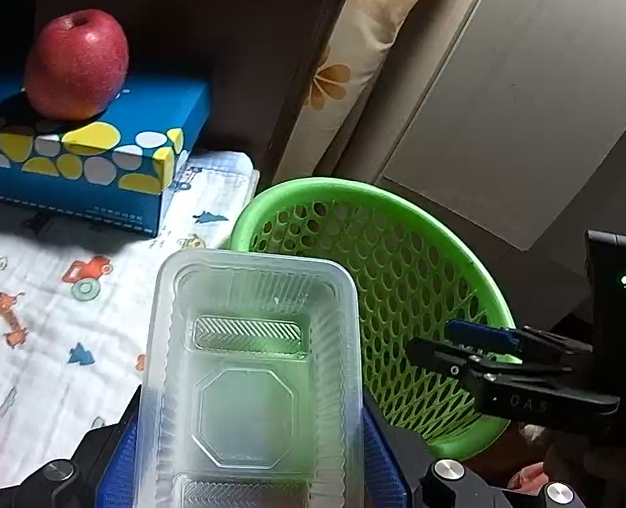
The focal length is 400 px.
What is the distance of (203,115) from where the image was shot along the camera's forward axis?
35.6cm

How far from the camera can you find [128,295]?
10.68 inches

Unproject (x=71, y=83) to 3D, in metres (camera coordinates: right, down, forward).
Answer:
(-0.160, -0.123, 0.223)

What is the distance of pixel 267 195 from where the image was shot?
1.056 ft

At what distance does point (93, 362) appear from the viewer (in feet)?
0.746

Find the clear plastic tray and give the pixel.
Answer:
(248, 410)

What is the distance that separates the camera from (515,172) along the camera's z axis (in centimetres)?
65.7

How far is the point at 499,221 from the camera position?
0.737 meters

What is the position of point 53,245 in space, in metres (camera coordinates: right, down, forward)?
(-0.207, -0.011, 0.276)

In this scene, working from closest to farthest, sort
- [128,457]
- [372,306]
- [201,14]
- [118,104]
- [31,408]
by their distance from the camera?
[128,457]
[31,408]
[118,104]
[201,14]
[372,306]

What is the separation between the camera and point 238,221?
0.954 feet

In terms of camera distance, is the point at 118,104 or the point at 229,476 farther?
the point at 118,104

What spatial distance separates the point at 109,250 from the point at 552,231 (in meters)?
0.834

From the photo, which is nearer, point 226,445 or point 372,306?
point 226,445

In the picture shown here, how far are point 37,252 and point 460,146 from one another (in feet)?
2.076

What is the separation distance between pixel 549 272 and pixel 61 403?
96.5 cm

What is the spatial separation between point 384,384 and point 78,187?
399 mm

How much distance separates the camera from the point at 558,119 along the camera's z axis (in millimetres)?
573
